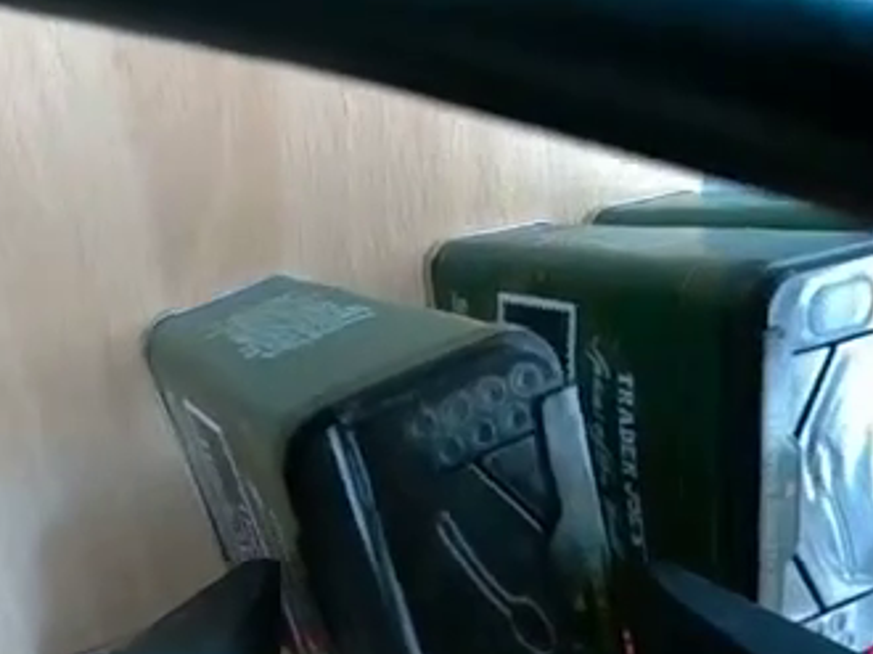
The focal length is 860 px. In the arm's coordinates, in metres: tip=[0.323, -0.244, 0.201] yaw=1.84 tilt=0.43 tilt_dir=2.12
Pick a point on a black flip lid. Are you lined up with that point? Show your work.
Black flip lid: at (432, 591)
Going straight down, the gripper lands at: (464, 594)
Error right in the image ≈ -0.011 m
Error up in the image ≈ 0.007 m
Image right, in the arm's axes = (cos(yaw), sin(yaw)) = (cos(1.84), sin(1.84)) = (-0.266, 0.964)
Image up, in the arm's axes = (-sin(yaw), cos(yaw)) = (-0.964, -0.266)
Move = error right × image right + error up × image up = -0.011 × (-0.266, 0.964) + 0.007 × (-0.964, -0.266) = (-0.004, -0.012) m
New position = tip + move = (0.323, -0.244) + (-0.004, -0.012) = (0.319, -0.256) m
Length of the move = √((-0.004)² + (-0.012)²) = 0.013 m
Lined up (within 0.02 m)? 0.013 < 0.02, so yes
